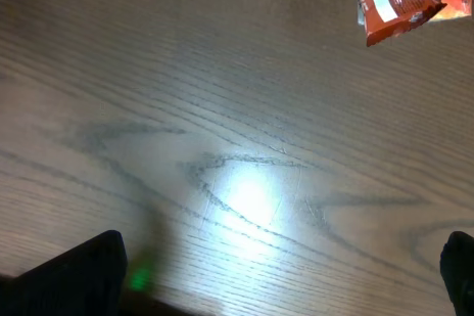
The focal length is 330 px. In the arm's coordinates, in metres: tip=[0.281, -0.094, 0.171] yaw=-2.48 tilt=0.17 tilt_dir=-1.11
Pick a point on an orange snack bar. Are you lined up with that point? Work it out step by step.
Orange snack bar: pixel (400, 3)
Spot straight below the gripper: (273, 110)
Gap right in the picture ≈ 0.075 m
Gap up in the picture ≈ 0.078 m
Picture right, in the arm's axes = (cos(yaw), sin(yaw)) = (cos(-2.48), sin(-2.48)) = (-0.789, -0.614)
Picture up, in the arm's axes = (-sin(yaw), cos(yaw)) = (0.614, -0.789)
Move = gap right × picture right + gap up × picture up = 0.075 × (-0.789, -0.614) + 0.078 × (0.614, -0.789) = (-0.011, -0.108) m
Goal = tip + move = (0.281, -0.094) + (-0.011, -0.108) = (0.270, -0.202) m
Length of the move = √((-0.011)² + (-0.108)²) = 0.109 m
Lined up (within 0.02 m)? 0.109 ≥ 0.02, so no
